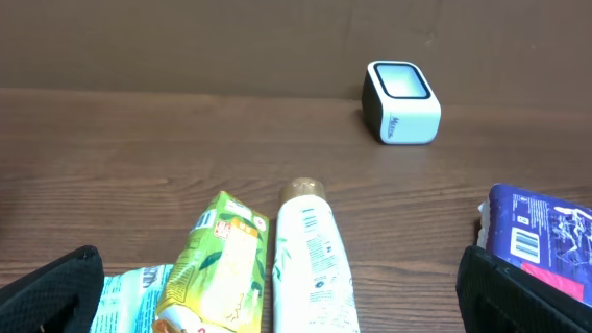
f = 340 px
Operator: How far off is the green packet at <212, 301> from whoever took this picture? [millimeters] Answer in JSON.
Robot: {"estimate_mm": 222}
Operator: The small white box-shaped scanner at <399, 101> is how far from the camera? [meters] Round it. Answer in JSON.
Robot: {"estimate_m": 0.48}
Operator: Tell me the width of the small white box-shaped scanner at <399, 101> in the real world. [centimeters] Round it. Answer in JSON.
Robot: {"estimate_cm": 11}
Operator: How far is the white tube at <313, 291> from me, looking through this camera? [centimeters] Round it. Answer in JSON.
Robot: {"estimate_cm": 24}
